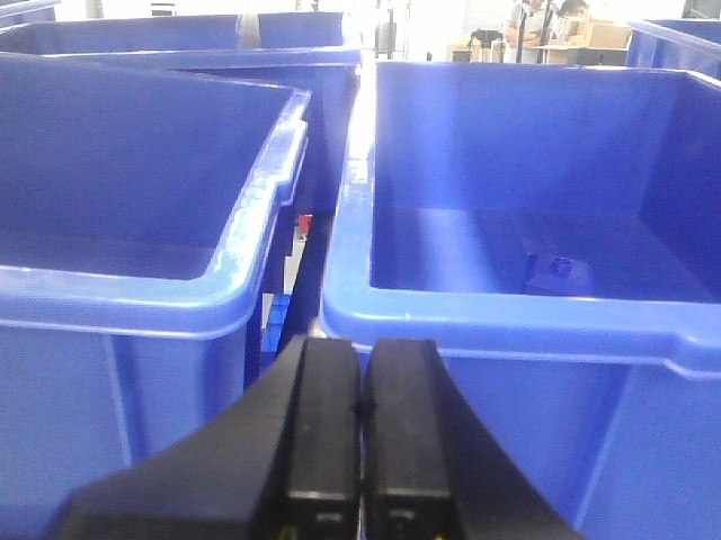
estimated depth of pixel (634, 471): 22.8 centimeters
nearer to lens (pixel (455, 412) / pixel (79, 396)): Pixel (455, 412)
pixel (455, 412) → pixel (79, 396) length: 17.6 centimeters
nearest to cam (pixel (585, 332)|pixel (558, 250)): Pixel (585, 332)
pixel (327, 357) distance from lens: 11.3 centimeters
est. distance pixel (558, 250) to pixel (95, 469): 47.9 centimeters
